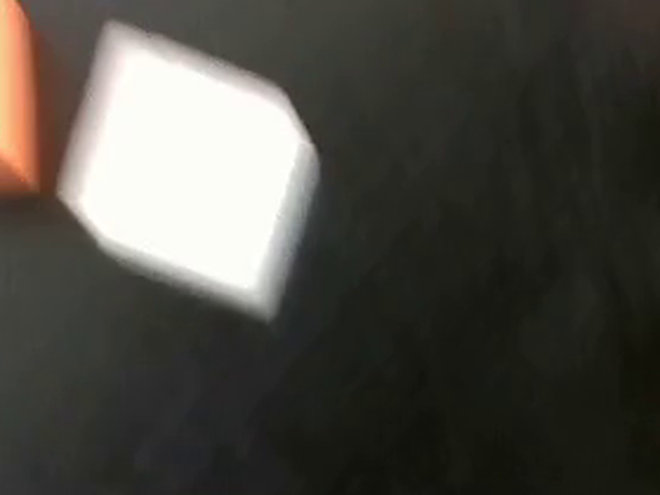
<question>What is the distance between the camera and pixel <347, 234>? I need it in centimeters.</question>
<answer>About 30.6 centimeters.</answer>
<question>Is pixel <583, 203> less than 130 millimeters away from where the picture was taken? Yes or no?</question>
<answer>No.</answer>
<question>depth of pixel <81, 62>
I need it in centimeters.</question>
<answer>About 31.5 centimeters.</answer>
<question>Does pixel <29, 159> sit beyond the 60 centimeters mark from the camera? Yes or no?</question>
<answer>No.</answer>
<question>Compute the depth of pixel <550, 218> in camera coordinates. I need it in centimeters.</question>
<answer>About 30.4 centimeters.</answer>
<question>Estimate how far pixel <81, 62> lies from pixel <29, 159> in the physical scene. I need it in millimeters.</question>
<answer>About 25 millimeters.</answer>
